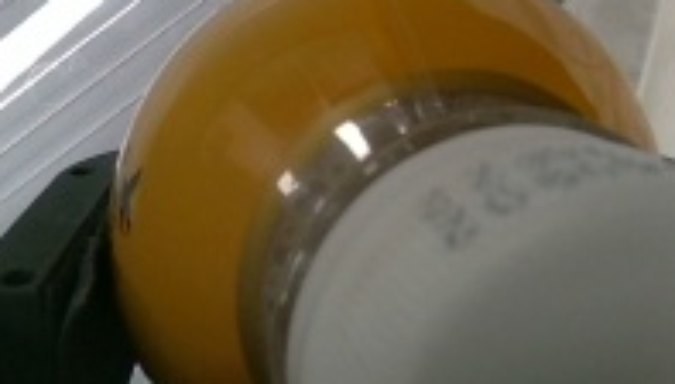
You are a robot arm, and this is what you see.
### How far from the camera would you say the surface at (173, 114) is? (Unit: centimetres)
8.8

### If I drew a straight line from the surface at (471, 5) to the surface at (15, 149), how long would it be? (Unit: centimetres)
15.2

### How far from the camera would you say the surface at (258, 118) is? (Unit: centimetres)
8.2

### Between the surface at (258, 118) and the surface at (125, 8), what's the distance? (Unit: centimetres)
13.0

### Tell me the distance from the viewpoint to the surface at (125, 8). (Unit: centimetres)
19.6

### How far do you reckon the surface at (173, 114) is from the surface at (238, 337)? (Unit: centimetres)
2.7

